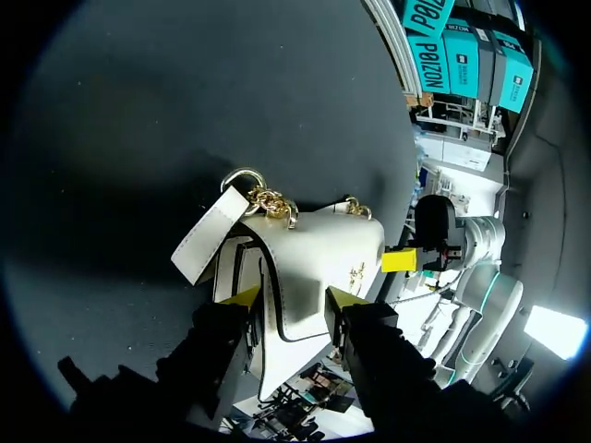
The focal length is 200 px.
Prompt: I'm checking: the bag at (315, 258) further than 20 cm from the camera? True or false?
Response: false

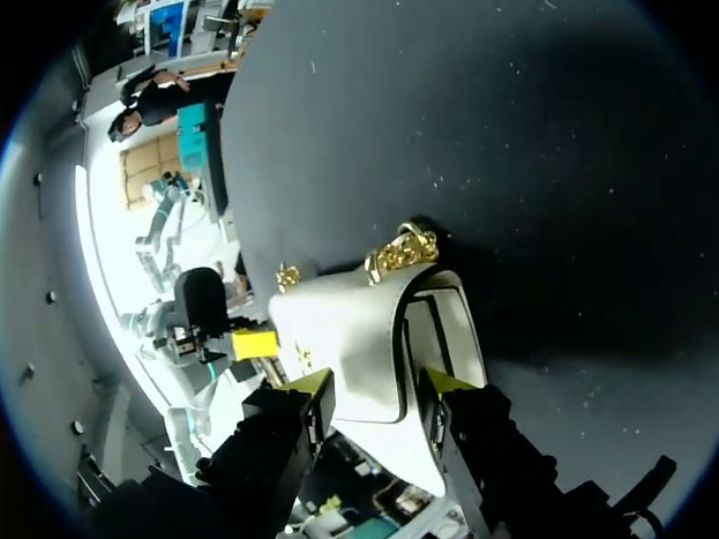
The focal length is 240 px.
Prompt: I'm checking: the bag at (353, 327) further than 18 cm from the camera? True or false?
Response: false

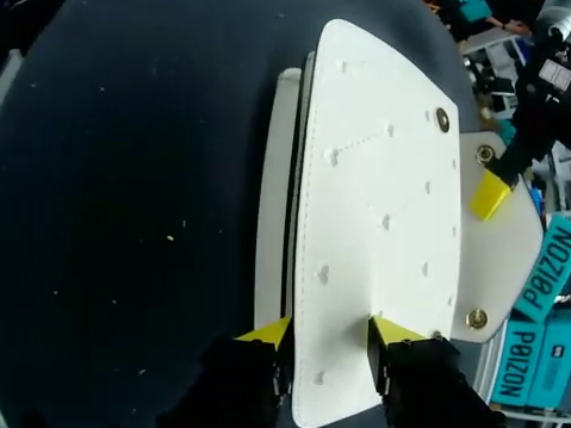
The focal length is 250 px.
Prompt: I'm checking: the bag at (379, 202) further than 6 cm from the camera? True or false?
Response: true

